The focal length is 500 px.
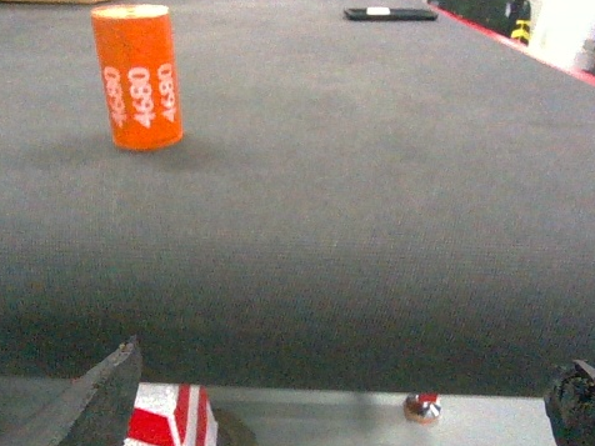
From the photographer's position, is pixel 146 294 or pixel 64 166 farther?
pixel 64 166

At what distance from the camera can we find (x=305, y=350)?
0.750 ft

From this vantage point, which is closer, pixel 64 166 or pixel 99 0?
pixel 64 166

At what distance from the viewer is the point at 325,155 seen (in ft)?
1.078

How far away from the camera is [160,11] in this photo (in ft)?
0.982

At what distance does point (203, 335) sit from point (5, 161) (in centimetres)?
18.1

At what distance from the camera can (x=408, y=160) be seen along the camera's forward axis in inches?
12.83

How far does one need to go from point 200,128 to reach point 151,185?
10.2cm

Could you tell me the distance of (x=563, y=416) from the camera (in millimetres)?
95

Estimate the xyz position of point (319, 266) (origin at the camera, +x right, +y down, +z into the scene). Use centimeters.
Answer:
(1.0, 2.0, 23.1)

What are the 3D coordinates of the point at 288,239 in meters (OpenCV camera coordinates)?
(-0.005, 0.008, 0.241)

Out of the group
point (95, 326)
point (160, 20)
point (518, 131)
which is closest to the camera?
point (95, 326)

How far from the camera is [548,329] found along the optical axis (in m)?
0.229

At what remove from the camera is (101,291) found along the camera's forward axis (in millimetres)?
224

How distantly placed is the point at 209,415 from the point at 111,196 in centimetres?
74.0

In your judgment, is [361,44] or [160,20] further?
[361,44]

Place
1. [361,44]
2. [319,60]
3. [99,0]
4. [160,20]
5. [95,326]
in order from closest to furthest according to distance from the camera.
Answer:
1. [95,326]
2. [160,20]
3. [319,60]
4. [361,44]
5. [99,0]

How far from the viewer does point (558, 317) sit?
0.229 meters

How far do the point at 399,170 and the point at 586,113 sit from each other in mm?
236

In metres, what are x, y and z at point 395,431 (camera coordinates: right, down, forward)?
(0.218, 0.466, 1.095)

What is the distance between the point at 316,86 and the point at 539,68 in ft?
0.994

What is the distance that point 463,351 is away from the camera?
23.2 cm

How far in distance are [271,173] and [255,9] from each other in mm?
921
